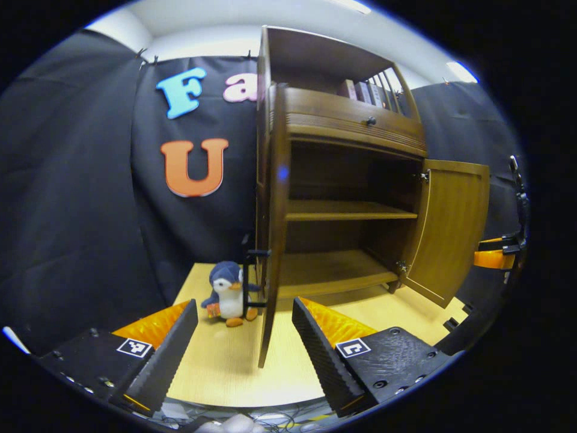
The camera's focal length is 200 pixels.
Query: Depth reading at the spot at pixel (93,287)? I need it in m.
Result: 0.376
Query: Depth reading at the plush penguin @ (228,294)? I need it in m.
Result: 0.445
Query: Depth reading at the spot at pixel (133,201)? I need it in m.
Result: 0.621
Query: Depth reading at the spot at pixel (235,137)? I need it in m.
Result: 0.771
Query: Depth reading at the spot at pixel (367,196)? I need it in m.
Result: 0.894
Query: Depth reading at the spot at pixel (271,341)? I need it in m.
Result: 0.406
